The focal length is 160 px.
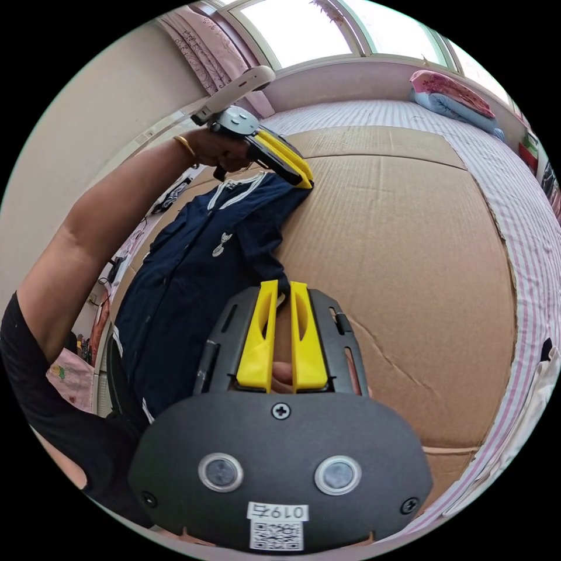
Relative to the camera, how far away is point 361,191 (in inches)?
13.04

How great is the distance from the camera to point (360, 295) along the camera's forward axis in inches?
9.33

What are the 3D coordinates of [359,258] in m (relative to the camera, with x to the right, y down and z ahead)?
(0.134, -0.045, 0.264)

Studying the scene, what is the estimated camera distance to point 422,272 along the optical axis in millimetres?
205

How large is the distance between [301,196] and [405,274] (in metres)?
0.314

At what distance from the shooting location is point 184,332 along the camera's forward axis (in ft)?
1.137

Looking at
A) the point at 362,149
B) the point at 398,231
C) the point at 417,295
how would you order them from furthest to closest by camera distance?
the point at 362,149 > the point at 398,231 > the point at 417,295

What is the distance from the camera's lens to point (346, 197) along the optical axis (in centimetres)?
34.0

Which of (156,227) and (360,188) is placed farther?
(156,227)

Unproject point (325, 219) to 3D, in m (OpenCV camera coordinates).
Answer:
(0.093, -0.142, 0.334)

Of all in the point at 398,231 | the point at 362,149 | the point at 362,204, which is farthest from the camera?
the point at 362,149

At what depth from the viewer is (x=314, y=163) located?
47.4cm

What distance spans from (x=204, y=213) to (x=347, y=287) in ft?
2.044

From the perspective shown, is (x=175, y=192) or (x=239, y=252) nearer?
(x=239, y=252)

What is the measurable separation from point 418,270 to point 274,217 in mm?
318

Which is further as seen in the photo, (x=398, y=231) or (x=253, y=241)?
(x=253, y=241)

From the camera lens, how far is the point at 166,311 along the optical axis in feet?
1.334

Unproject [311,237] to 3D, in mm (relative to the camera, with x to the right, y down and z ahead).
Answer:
(59, -97, 327)

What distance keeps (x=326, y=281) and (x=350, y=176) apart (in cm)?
33.2

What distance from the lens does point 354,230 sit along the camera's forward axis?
11.50 inches

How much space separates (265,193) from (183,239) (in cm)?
37.3

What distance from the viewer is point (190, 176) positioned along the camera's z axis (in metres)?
1.172

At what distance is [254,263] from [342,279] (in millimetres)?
172
